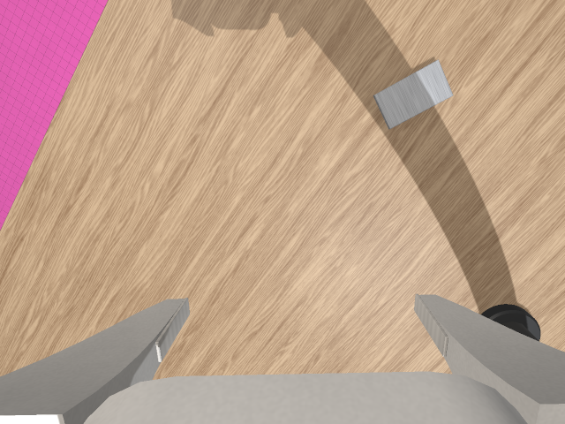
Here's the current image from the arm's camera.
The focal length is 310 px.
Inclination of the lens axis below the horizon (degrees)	74
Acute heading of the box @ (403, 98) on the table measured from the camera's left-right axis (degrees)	29
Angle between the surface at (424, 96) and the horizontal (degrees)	0
